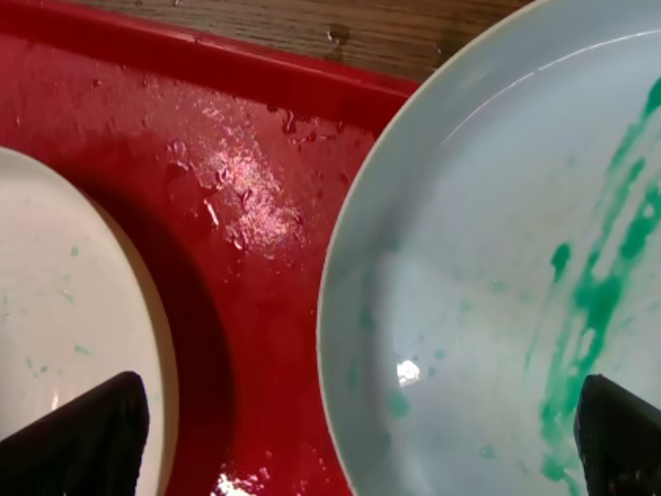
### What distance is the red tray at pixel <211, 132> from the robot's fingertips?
119 mm

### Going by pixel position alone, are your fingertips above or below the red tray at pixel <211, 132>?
below

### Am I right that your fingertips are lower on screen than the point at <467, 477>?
no

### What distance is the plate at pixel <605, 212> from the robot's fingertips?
79 mm

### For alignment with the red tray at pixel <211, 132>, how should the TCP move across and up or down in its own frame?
54 mm to the left; 21 mm up

